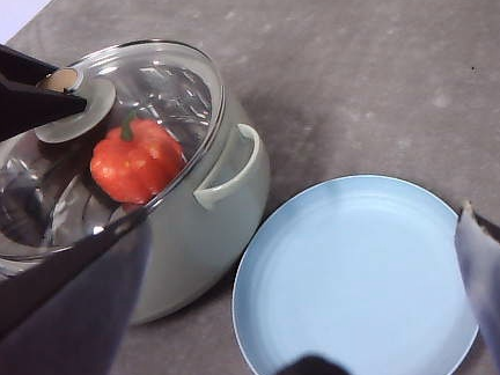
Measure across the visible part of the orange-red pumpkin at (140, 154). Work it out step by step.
True size ≈ 7.6 cm
Edge pixels: (104, 191), (166, 129)
Size in pixels = √((166 - 104)² + (191 - 129)²) = 88 px
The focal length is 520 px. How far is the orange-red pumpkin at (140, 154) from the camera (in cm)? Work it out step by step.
Depth = focal length · true size / size in pixels = 520 · 7.6 / 88 = 44.9 cm
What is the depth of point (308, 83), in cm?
61.5
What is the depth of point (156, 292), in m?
0.41
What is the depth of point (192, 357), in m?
0.43
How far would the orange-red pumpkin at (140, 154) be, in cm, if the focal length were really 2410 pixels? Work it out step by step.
Depth = focal length · true size / size in pixels = 2410 · 7.6 / 88 = 208.1 cm
